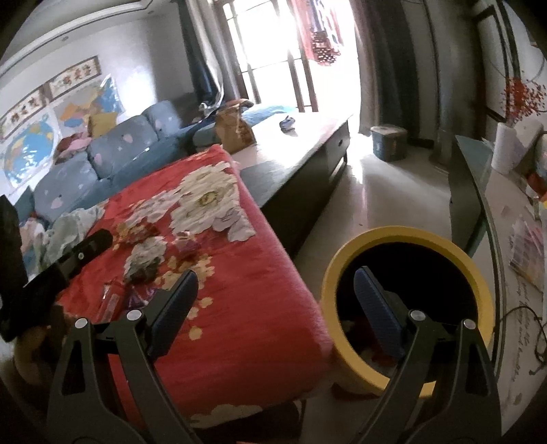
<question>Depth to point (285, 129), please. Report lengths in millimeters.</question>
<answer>The camera is 1208 millimeters from point (285, 129).</answer>
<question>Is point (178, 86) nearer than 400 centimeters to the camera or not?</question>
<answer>Yes</answer>
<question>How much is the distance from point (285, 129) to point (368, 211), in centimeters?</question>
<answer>I'd say 68.6 centimeters.</answer>
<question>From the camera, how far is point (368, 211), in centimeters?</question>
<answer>It's roughly 110.4 centimeters from the lens.</answer>
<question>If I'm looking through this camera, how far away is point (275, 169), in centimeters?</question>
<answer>Looks like 79.7 centimeters.</answer>
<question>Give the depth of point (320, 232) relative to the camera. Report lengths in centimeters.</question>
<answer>105.8 centimeters or so.</answer>
